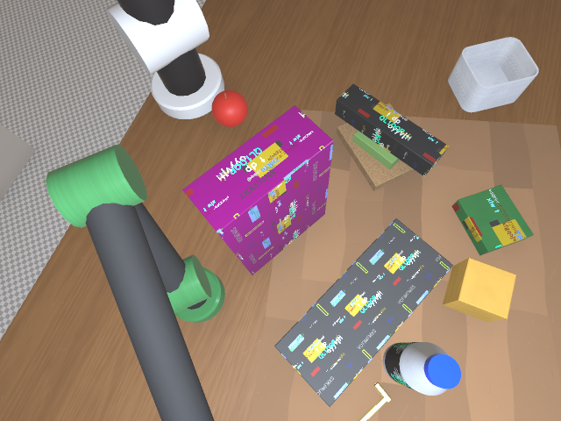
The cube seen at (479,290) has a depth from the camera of 0.450 metres.
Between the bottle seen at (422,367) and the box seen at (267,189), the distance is 0.237 metres.
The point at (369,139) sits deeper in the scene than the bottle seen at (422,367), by 0.210 metres.
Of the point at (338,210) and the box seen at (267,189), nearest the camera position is the box seen at (267,189).
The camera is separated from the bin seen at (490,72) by 0.637 metres.
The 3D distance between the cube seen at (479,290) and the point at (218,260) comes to 0.369 metres.
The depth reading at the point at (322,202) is 0.502 metres.
